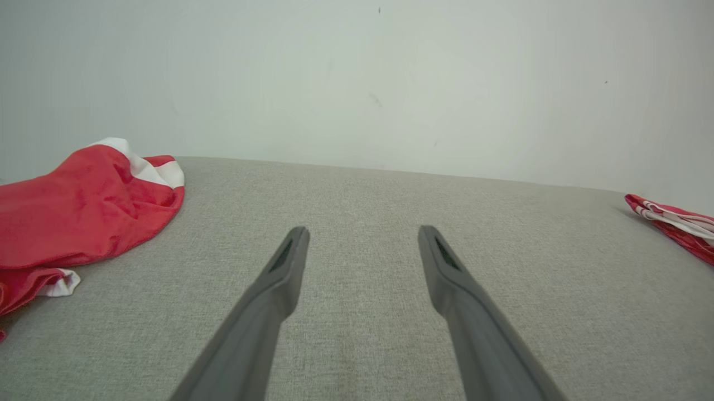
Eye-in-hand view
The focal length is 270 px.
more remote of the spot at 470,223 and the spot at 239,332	The spot at 470,223.
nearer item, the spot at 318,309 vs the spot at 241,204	The spot at 318,309.
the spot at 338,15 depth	51.8 centimetres.
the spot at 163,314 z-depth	18.7 centimetres.
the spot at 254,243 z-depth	25.4 centimetres.
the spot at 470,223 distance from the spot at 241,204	26.4 centimetres.
